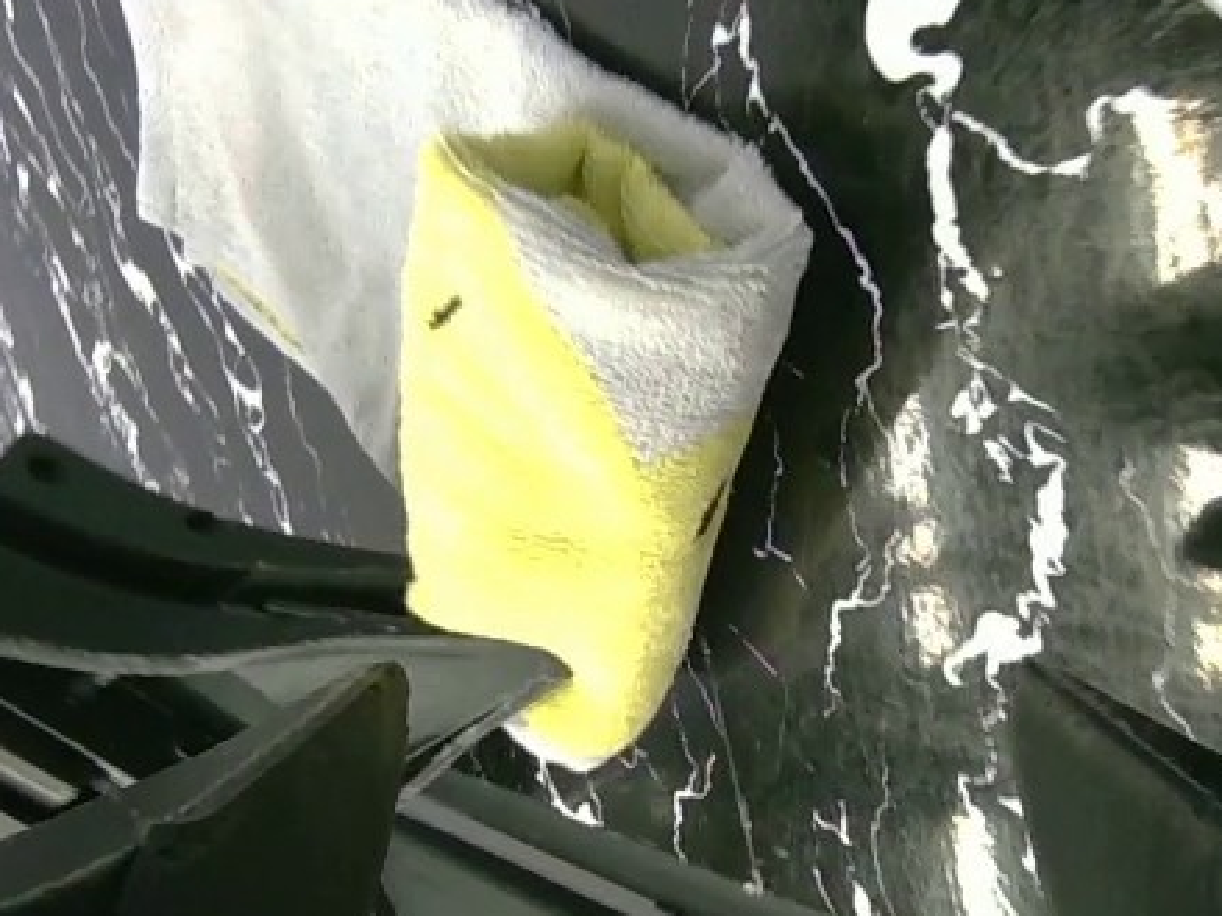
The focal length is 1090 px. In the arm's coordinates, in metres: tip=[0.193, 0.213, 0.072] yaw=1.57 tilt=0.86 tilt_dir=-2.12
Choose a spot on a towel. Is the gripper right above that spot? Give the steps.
Towel: at (530, 271)
Spot straight below the gripper: (953, 546)
Error right in the image ~ -0.045 m
Error up in the image ~ 0.048 m
Image right, in the arm's axes = (cos(yaw), sin(yaw)) = (cos(1.57), sin(1.57)) = (0.001, 1.000)
Image up, in the arm's axes = (-sin(yaw), cos(yaw)) = (-1.000, 0.001)
Move = error right * image right + error up * image up = -0.045 * (0.001, 1.000) + 0.048 * (-1.000, 0.001) = (-0.048, -0.045) m
Goal = tip + move = (0.193, 0.213) + (-0.048, -0.045) = (0.145, 0.168) m
Distance to move = sqrt((-0.048)**2 + (-0.045)**2) = 0.066 m
Lined up (within 0.02 m)? 0.066 >= 0.02, so no
